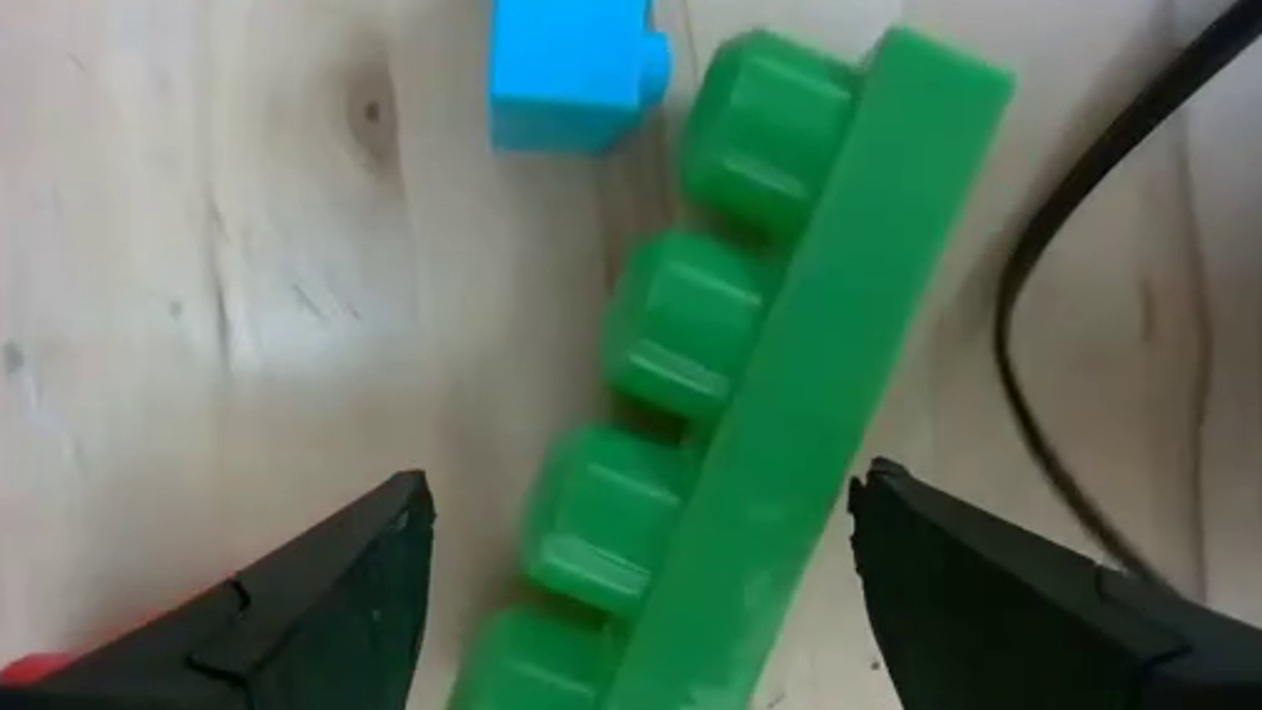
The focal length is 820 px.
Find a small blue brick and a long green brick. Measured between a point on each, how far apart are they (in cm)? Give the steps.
Small blue brick: pixel (573, 46), depth: about 10.1 cm
Long green brick: pixel (735, 407), depth: about 10.7 cm
Offset across the image: about 5.0 cm
Depth offset = 10.7 - 10.1 = 0.6 cm
Total distance = sqrt(offset across the image^2 + depth offset^2) = sqrt(5.0^2 + 0.6^2) = 5.0 cm
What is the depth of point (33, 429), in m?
0.129
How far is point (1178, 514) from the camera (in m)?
0.153
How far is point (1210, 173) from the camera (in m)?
0.148
